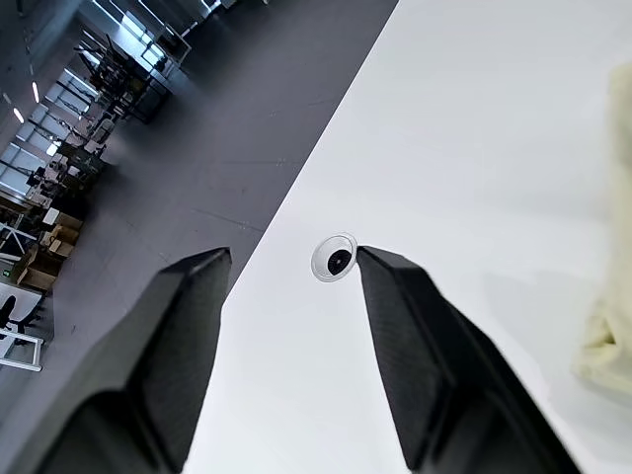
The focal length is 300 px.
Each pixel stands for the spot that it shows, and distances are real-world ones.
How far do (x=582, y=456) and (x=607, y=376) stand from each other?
49 mm

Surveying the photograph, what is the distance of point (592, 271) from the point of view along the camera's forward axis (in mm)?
207

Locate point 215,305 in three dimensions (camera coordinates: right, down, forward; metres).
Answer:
(-0.031, 0.016, 0.090)

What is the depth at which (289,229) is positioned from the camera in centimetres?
43.7

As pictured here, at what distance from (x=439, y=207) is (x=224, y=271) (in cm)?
26.7

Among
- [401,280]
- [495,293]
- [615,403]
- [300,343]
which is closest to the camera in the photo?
[401,280]

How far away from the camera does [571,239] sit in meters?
0.225

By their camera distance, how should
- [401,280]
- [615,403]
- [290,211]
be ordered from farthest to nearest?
[290,211] > [615,403] > [401,280]

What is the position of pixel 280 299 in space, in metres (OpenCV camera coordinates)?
(-0.048, 0.062, 0.380)

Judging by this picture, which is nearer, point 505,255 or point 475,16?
point 505,255

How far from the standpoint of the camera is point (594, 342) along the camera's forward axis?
0.612 feet

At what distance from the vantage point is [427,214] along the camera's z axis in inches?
12.32

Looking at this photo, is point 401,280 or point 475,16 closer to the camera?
point 401,280

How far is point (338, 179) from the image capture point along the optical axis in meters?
0.429

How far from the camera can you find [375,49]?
0.548 m

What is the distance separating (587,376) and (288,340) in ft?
0.841

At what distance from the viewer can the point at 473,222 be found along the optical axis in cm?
27.9

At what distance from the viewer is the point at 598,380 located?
6.99 inches

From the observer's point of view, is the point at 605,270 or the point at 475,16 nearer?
the point at 605,270

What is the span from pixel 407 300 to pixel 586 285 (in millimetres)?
216

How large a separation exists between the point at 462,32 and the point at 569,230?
35.7 centimetres

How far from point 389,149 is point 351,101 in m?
0.174

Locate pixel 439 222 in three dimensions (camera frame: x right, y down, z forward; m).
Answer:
(0.122, -0.029, 0.300)
